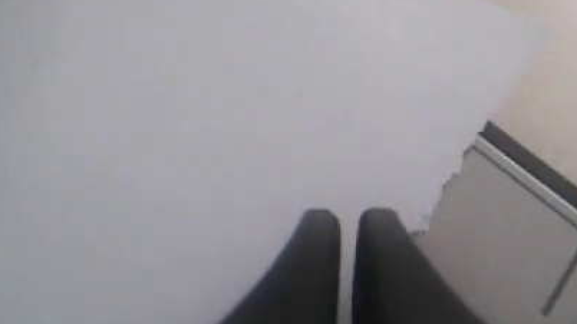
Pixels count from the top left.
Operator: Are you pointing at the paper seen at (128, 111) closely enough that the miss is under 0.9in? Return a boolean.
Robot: false
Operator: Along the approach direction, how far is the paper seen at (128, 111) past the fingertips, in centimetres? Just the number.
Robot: 3.5
